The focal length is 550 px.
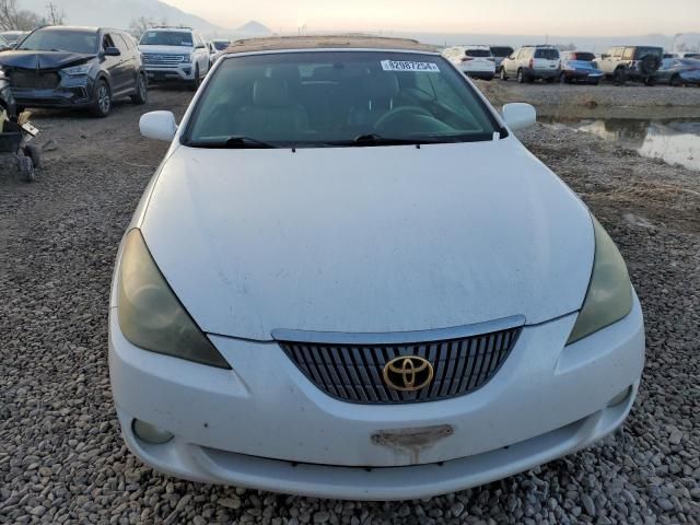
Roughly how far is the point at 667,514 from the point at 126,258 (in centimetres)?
200

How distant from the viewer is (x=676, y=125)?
48.0 ft

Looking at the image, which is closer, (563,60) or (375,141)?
(375,141)

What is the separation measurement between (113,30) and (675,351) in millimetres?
11614

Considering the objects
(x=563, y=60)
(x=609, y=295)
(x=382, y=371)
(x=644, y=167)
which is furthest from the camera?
(x=563, y=60)

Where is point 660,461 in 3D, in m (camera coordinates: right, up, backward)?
(1.15, -0.74, -2.06)

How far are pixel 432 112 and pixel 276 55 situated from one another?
948 mm

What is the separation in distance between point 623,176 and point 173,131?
541 centimetres

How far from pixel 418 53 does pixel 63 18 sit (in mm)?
72296

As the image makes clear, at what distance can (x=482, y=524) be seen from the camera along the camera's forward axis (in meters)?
1.78

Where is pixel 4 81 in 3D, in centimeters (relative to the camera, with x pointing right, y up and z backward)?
(-373, 196, -599)

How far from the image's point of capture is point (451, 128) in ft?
9.28

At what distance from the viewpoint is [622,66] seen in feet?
86.9

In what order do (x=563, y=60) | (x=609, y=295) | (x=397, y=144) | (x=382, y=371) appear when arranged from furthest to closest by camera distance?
(x=563, y=60) > (x=397, y=144) > (x=609, y=295) > (x=382, y=371)

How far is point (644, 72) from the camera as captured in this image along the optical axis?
85.6 ft

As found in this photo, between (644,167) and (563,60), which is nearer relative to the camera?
(644,167)

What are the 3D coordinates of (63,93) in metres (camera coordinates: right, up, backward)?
(-4.61, 2.72, -8.93)

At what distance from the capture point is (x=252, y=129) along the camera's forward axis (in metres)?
2.72

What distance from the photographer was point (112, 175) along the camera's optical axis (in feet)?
20.2

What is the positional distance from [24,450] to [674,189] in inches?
239

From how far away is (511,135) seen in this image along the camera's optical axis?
284 centimetres

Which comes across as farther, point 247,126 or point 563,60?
point 563,60

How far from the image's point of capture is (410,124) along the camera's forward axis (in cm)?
282
